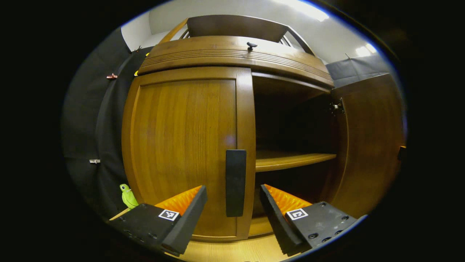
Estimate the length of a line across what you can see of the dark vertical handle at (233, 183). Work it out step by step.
Physical span ≈ 3.2 cm
Edge pixels: (225, 183), (245, 183)
Apparent span = 245 - 225 = 20 px
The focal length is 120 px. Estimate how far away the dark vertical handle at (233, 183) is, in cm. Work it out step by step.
Distance from the camera = focal length × physical span / apparent span = 120 × 3.2 / 20 = 19.2 cm
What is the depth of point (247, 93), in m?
0.210
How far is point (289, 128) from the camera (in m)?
0.532
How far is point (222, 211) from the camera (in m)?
0.194
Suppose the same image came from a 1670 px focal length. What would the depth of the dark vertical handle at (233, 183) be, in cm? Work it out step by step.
Distance from the camera = focal length × physical span / apparent span = 1670 × 3.2 / 20 = 267.2 cm
